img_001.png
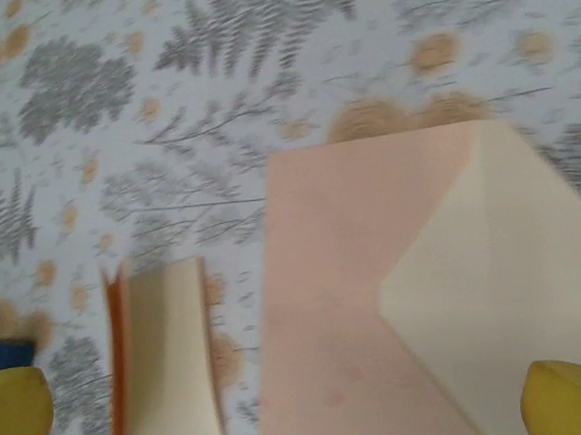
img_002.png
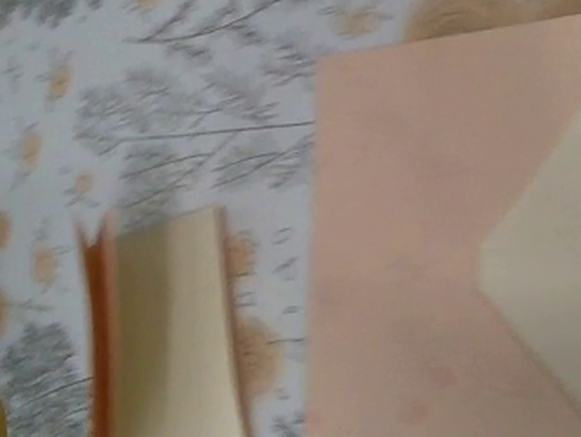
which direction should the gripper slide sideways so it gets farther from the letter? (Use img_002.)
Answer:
right
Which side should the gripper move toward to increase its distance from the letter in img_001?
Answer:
right
